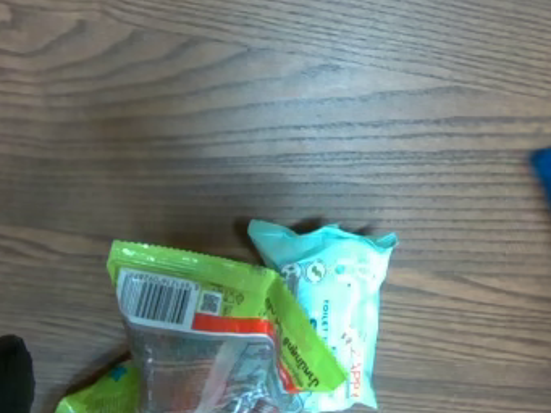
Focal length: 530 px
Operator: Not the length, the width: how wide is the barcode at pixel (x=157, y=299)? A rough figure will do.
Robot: Something like 2 cm.
